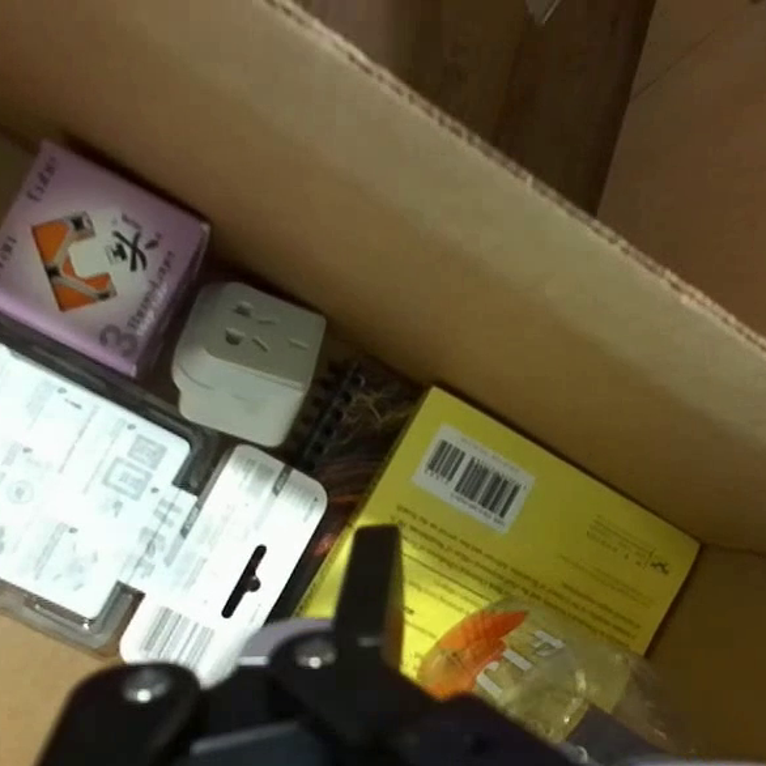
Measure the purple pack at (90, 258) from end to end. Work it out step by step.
True size ≈ 6.1 cm
Opposite edges: (51, 336), (130, 183)
Apparent size = √((130 - 51)² + (336 - 183)²) = 172 px
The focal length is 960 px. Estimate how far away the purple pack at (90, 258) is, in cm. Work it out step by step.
Depth = focal length · true size / apparent size = 960 · 6.1 / 172 = 34.0 cm
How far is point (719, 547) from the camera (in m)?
0.41
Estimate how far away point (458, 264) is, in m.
0.24
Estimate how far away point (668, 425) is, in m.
0.28
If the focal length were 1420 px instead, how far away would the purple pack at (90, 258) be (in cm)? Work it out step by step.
Depth = focal length · true size / apparent size = 1420 · 6.1 / 172 = 50.4 cm
